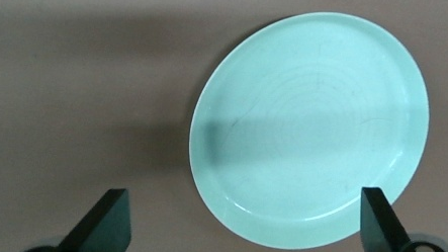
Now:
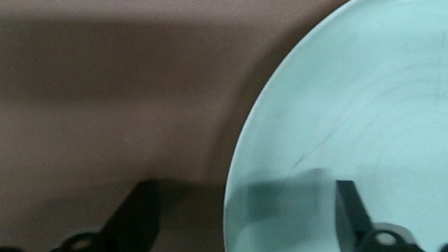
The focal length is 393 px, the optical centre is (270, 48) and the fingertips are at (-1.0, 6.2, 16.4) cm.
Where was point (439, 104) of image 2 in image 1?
[320, 87]
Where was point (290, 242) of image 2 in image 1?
[230, 163]
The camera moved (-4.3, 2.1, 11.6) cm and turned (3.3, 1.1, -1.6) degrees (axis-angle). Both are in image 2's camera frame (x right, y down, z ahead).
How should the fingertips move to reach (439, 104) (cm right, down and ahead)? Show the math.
In image 1: (320, 87)
Lens distortion: small
Without the rotation = (320, 87) rotated by (-3.3, -1.1, 1.6) degrees = (311, 111)
Parallax in x = 311 - 439 = -128 px
Pixels from centre = 311 - 270 = 41 px
Depth = (focal length * move right - pixels from centre * move ahead) / parallax = (393 * (-4.3) - 41 * 11.6) / (-128) = (-1689.9 - 475.6) / (-128) = -2165.5 / (-128) = 16.9 cm
Right of the camera = (x - centre x) * depth / focal length = (439 - 270) * 16.9 / 393 = 7.3 cm
Down from the camera = (y - centre y) * depth / focal length = (104 - 48) * 16.9 / 393 = 2.4 cm
From the fingertips = (right, down, depth) - fingertips = (7.3, 2.4, 16.9) - (-1.0, 6.2, 16.4) = (8.3, -3.8, 0.5) cm
Would closing now pinch that exact spot? no
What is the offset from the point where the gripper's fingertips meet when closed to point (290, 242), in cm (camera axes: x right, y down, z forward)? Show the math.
In image 1: (230, 163)
Lens distortion: small
Without the rotation = (230, 163) rotated by (-3.3, -1.1, 1.6) degrees = (218, 187)
Parallax in x = 218 - 290 = -72 px
Pixels from centre = 218 - 270 = -52 px
Depth = (focal length * move right - pixels from centre * move ahead) / parallax = (393 * (-4.3) - (-52) * 11.6) / (-72) = (-1689.9 - (-603.2)) / (-72) = -1086.7 / (-72) = 15.1 cm
Right of the camera = (x - centre x) * depth / focal length = (290 - 270) * 15.1 / 393 = 0.8 cm
Down from the camera = (y - centre y) * depth / focal length = (242 - 48) * 15.1 / 393 = 7.5 cm
From the fingertips = (right, down, depth) - fingertips = (0.8, 7.5, 15.1) - (-1.0, 6.2, 16.4) = (1.8, 1.3, -1.3) cm
Would closing now pinch that exact spot? maybe
